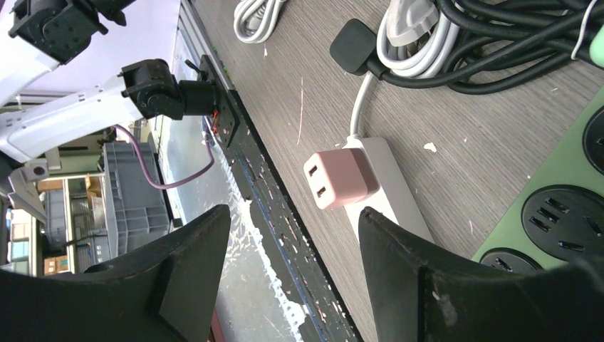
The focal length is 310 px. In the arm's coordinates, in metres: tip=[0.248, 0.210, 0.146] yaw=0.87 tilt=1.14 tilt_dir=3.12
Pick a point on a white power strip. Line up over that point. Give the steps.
White power strip: at (391, 201)
Going straight down, the gripper lands at: (441, 188)
Gap right in the picture ≈ -0.026 m
Gap up in the picture ≈ -0.011 m
Picture right, in the arm's axes = (cos(yaw), sin(yaw)) = (cos(0.87), sin(0.87)) = (0.645, 0.764)
Picture up, in the arm's axes = (-sin(yaw), cos(yaw)) = (-0.764, 0.645)
Move = gap right · picture right + gap up · picture up = -0.026 · (0.645, 0.764) + (-0.011) · (-0.764, 0.645) = (-0.008, -0.027) m
Target = tip + move = (0.248, 0.210) + (-0.008, -0.027) = (0.240, 0.183) m
Distance to move = √((-0.008)² + (-0.027)²) = 0.028 m
Lined up before moving (within 0.02 m)? 0.028 ≥ 0.02, so no
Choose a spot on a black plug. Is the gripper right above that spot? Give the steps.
Black plug: at (353, 51)
Going straight down, the gripper lands at: (441, 188)
Gap right in the picture ≈ -0.056 m
Gap up in the picture ≈ 0.106 m
Picture right, in the arm's axes = (cos(yaw), sin(yaw)) = (cos(0.87), sin(0.87)) = (0.645, 0.764)
Picture up, in the arm's axes = (-sin(yaw), cos(yaw)) = (-0.764, 0.645)
Move = gap right · picture right + gap up · picture up = -0.056 · (0.645, 0.764) + 0.106 · (-0.764, 0.645) = (-0.117, 0.026) m
Target = tip + move = (0.248, 0.210) + (-0.117, 0.026) = (0.131, 0.236) m
Distance to move = √((-0.117)² + 0.026²) = 0.120 m
Lined up (within 0.02 m)? 0.120 ≥ 0.02, so no
